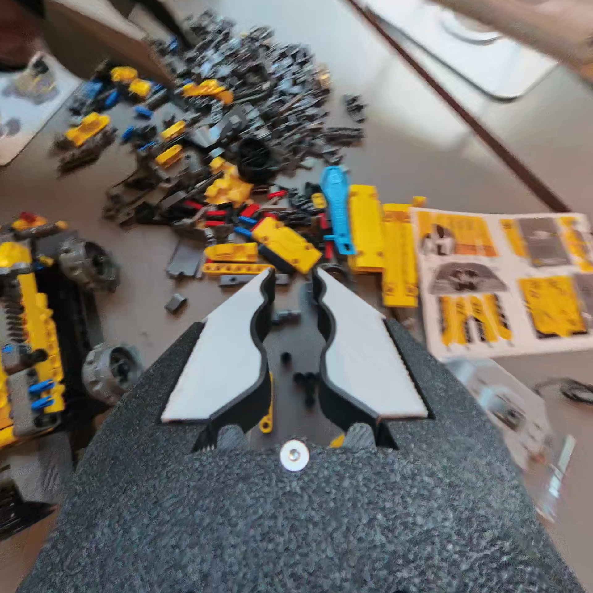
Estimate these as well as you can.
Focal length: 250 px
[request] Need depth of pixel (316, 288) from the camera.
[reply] approximately 13 cm
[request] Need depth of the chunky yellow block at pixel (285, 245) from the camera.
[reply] approximately 21 cm
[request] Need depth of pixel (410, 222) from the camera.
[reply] approximately 21 cm
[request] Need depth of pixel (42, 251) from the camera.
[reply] approximately 20 cm
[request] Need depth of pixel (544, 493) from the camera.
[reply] approximately 17 cm
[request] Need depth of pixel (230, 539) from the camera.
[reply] approximately 4 cm
